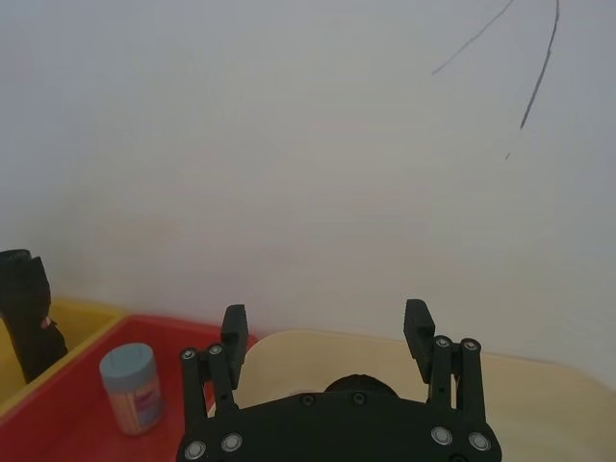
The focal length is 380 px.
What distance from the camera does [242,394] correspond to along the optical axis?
1.213 ft

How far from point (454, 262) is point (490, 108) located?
140mm

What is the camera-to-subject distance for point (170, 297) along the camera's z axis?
469mm

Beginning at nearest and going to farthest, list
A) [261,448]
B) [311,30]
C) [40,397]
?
[261,448] → [311,30] → [40,397]

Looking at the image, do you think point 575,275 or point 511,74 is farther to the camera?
point 575,275

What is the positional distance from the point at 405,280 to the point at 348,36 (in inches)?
9.05

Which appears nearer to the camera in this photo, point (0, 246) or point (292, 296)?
point (292, 296)

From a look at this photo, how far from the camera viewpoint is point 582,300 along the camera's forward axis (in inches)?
13.10

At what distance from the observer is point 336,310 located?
1.367 ft

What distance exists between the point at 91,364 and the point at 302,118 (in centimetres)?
33.8

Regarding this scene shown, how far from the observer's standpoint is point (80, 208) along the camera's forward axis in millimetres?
452

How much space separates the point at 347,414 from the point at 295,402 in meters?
0.016

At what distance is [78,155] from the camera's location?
42.4cm

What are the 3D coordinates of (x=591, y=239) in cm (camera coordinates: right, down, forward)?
(23.6, 0.7, 31.3)

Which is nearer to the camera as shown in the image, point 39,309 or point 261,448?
point 261,448

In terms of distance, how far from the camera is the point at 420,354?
0.153m

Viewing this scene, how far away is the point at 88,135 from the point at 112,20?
4.85 inches

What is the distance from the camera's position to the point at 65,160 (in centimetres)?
43.0

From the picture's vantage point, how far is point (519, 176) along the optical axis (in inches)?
12.10

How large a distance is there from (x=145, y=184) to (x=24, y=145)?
0.524ft

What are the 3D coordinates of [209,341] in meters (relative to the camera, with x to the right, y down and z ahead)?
(-0.114, 0.125, 0.431)

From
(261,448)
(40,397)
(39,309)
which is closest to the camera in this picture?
(261,448)

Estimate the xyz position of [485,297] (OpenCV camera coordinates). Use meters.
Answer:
(0.168, 0.064, 0.360)
